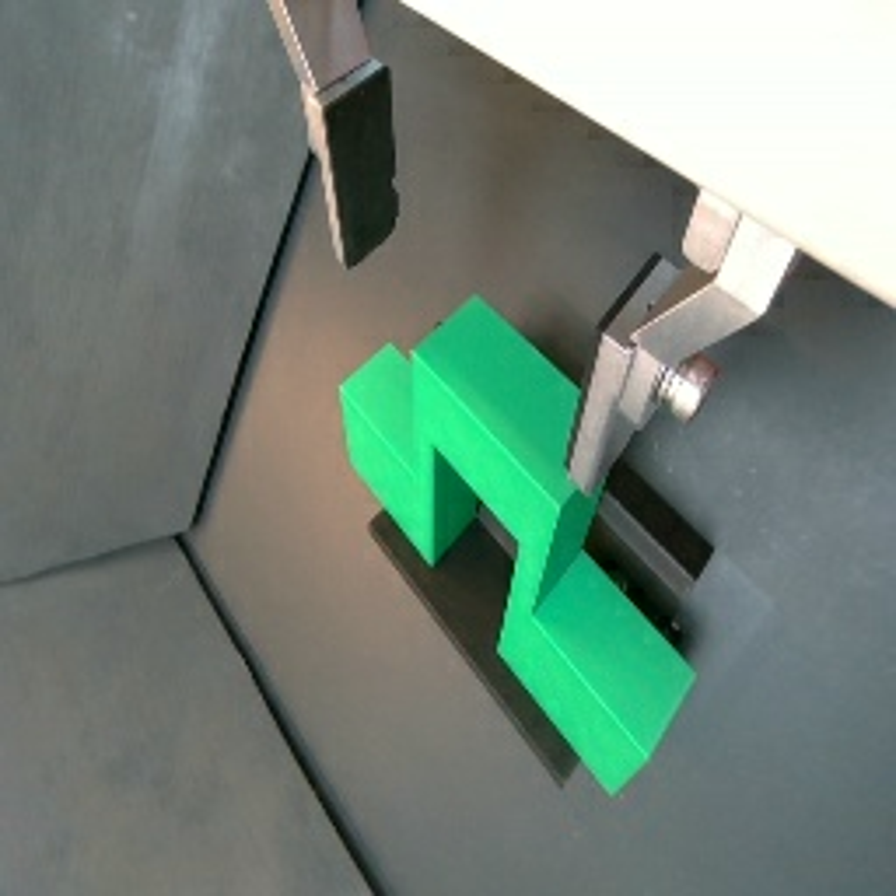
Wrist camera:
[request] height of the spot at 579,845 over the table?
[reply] 0.0 centimetres
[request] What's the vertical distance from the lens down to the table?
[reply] 23.8 centimetres
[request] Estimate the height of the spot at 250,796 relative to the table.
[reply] 2.9 centimetres
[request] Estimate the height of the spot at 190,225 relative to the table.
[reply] 4.1 centimetres
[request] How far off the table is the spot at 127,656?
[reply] 4.8 centimetres
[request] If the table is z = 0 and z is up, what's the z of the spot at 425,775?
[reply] 0.0 centimetres
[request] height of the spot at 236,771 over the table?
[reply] 3.0 centimetres
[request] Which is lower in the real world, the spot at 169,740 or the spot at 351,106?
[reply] the spot at 169,740
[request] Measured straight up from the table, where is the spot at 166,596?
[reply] 2.2 centimetres
